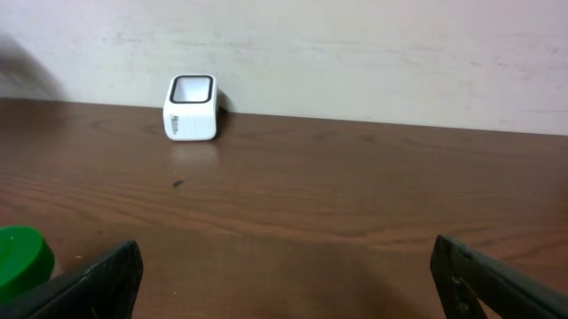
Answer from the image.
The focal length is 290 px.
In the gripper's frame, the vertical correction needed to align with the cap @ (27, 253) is 6.8 cm down.
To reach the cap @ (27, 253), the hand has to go left.
